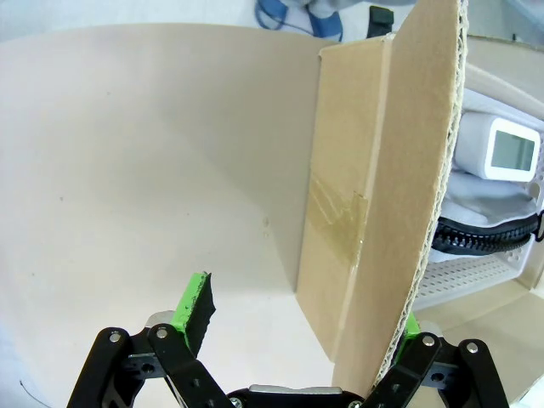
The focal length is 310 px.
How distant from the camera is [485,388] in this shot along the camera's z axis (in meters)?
0.069

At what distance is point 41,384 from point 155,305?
0.848 feet

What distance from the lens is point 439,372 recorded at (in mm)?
93

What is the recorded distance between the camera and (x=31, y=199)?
22.4cm

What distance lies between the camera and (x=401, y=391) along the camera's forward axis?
74 mm

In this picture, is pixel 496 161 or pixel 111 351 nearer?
pixel 111 351

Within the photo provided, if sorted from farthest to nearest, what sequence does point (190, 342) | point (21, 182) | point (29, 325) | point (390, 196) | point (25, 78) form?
point (29, 325) → point (21, 182) → point (25, 78) → point (390, 196) → point (190, 342)

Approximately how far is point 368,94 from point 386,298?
0.392 ft

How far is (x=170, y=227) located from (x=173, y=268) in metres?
0.044

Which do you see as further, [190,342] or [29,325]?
[29,325]

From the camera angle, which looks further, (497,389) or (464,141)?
(464,141)

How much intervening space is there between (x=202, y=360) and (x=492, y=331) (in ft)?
1.138

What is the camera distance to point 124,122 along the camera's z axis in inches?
8.98

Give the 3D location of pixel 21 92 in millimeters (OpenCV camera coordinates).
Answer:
(-218, -101, 189)

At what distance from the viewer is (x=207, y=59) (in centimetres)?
22.7

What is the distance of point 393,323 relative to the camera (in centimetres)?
12.5

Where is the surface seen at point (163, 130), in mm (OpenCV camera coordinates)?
(-91, -65, 240)

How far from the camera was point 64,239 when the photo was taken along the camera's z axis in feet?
0.808

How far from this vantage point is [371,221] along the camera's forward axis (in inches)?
6.84

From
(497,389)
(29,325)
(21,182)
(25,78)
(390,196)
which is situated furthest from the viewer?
(29,325)

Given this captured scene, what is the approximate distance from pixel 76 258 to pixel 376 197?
271 millimetres

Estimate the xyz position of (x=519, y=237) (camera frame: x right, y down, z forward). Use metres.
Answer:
(0.263, 0.031, 0.251)

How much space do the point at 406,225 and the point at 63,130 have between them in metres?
0.263
